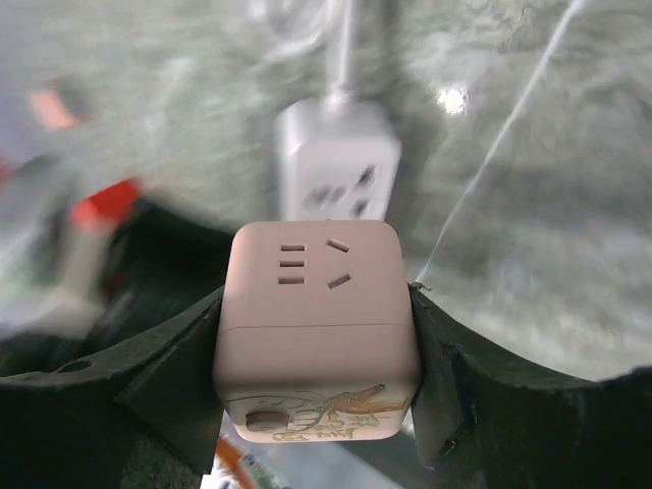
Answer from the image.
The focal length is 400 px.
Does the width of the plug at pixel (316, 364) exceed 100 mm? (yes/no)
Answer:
No.
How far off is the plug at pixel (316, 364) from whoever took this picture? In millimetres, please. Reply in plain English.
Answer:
I'd estimate 104 mm.
